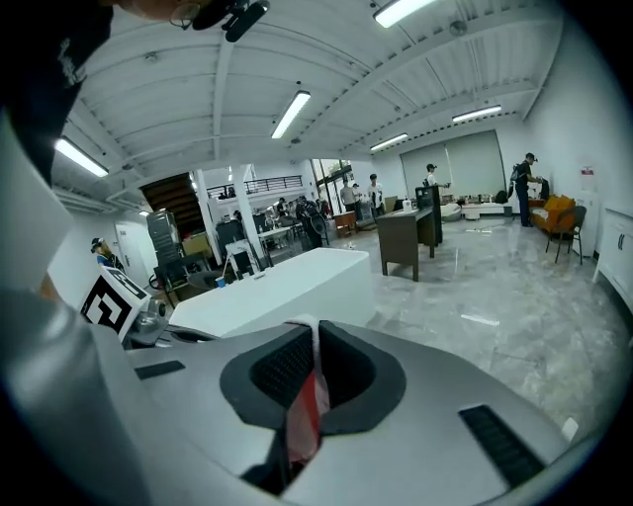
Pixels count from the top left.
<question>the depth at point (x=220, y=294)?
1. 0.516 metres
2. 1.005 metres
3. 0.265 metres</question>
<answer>2</answer>
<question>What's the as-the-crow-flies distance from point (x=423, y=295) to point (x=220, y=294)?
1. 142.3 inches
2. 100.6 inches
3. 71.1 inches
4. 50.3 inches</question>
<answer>3</answer>
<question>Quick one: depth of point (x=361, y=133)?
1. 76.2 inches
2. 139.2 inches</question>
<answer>2</answer>
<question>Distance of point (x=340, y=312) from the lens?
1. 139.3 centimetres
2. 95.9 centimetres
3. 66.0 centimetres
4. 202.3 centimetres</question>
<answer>2</answer>
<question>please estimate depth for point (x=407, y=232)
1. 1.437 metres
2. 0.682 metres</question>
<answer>1</answer>
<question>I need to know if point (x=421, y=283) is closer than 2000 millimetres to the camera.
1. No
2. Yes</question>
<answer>2</answer>
